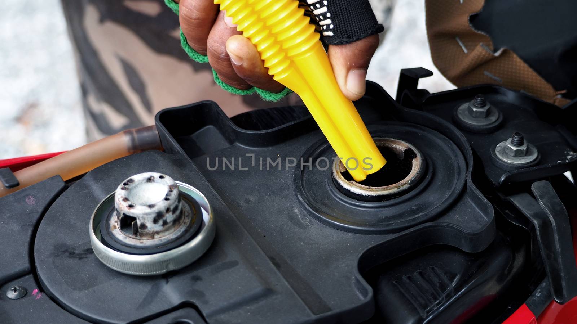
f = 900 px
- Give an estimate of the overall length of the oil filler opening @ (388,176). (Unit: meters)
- I'd guess 0.047 m.
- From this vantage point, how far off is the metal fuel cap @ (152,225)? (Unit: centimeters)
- 40.8 cm.
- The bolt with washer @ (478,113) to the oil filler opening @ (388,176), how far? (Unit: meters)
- 0.061 m or so.
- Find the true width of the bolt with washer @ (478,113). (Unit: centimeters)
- 2.5 cm
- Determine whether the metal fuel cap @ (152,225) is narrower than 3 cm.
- No
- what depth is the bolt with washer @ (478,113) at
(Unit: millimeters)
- Approximately 493 mm.
